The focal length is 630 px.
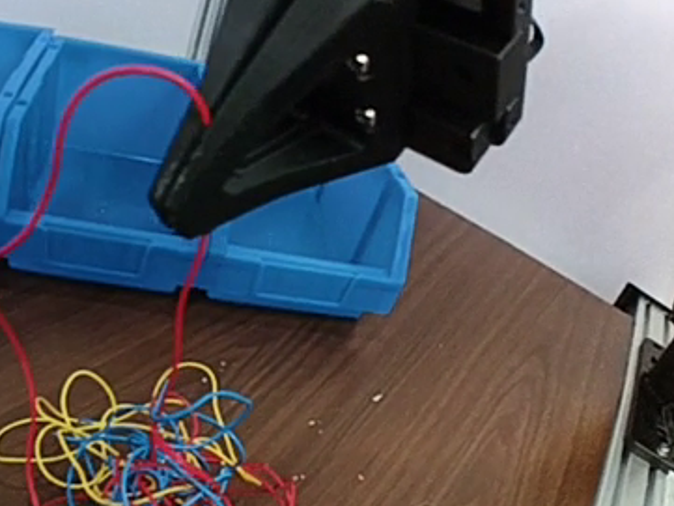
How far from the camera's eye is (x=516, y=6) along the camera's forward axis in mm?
149

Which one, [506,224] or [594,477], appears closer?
[594,477]

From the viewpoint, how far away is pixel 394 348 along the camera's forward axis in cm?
49.9

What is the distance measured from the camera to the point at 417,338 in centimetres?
52.1

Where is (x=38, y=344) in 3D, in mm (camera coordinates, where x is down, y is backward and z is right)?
(61, -368, -190)

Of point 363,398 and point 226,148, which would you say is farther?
point 363,398

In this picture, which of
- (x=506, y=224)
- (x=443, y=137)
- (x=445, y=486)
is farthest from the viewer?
(x=506, y=224)

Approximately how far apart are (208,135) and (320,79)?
0.104 ft

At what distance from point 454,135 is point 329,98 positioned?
1.51 inches

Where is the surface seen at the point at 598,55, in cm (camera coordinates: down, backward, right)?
(-22.6, -67.6, 31.4)

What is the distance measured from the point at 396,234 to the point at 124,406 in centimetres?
23.5

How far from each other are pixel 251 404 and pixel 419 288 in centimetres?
23.9

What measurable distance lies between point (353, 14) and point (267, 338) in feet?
1.112

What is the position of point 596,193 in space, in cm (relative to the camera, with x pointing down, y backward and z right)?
(-6.9, -73.5, 32.3)

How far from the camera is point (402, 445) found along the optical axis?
0.413 metres

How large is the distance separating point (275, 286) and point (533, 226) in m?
0.450

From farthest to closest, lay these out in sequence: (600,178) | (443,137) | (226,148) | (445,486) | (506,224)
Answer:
(506,224) > (600,178) > (445,486) > (443,137) > (226,148)

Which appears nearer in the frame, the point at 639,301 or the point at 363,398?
the point at 363,398

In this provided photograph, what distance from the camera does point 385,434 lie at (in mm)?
416

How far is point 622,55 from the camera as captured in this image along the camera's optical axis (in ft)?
2.176

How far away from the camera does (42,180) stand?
51.3 centimetres

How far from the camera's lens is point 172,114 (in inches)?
23.12

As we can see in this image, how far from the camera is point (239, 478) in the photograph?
34.6 centimetres
